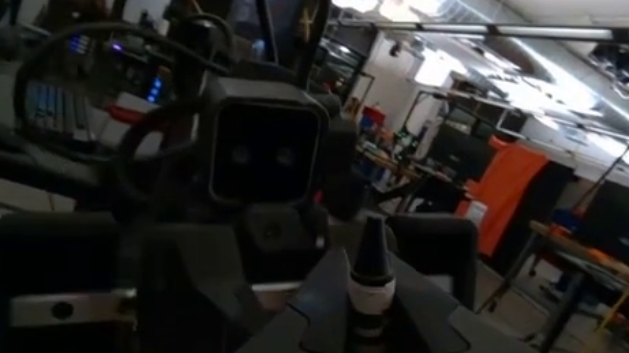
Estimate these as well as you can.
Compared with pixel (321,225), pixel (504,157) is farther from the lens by 4.04 meters.
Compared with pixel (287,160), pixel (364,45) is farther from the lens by 5.09 meters.
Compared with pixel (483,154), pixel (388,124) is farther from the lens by 0.90 meters.
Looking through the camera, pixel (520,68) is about 5.08 meters away.
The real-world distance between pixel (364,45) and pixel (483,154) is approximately 1.94 meters.
